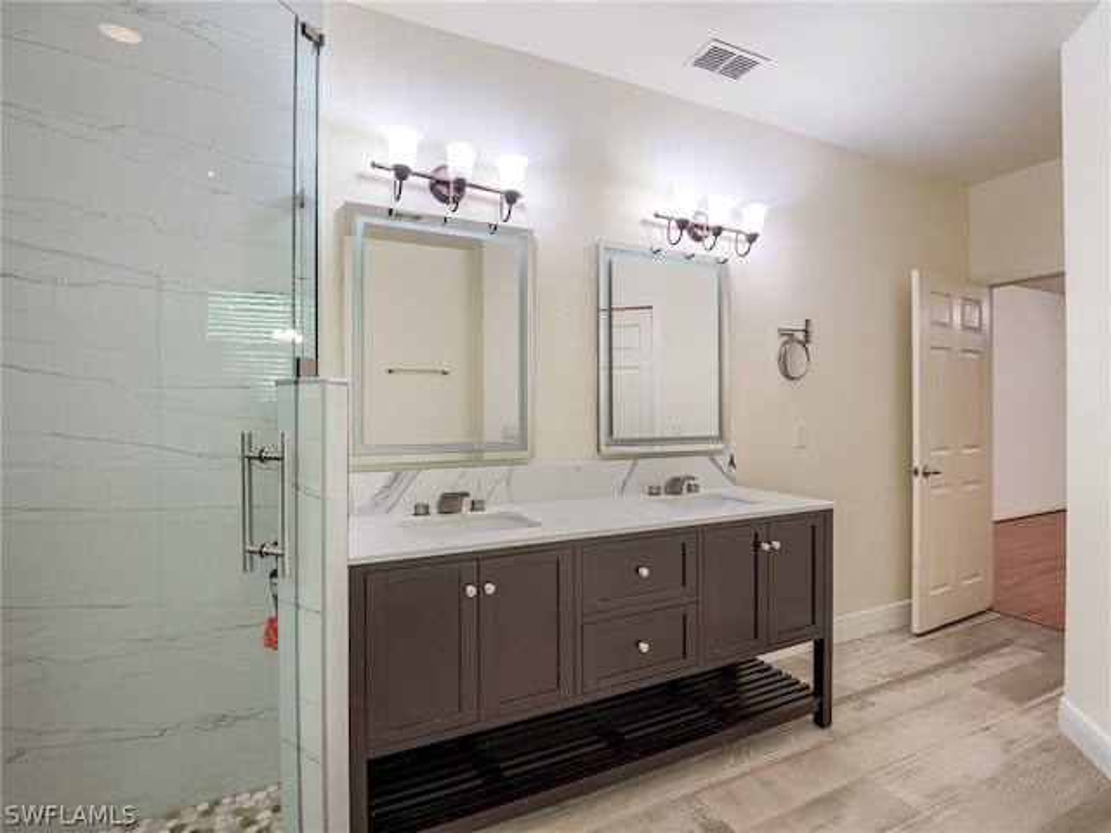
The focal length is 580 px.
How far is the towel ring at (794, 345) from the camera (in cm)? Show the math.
Edges: (794, 327), (793, 382)
True size ~ 27.8 cm
Apparent size = sqrt((794 - 793)**2 + (382 - 327)**2) = 55 px
Distance = focal length * true size / apparent size = 580 * 27.8 / 55 = 293.2 cm
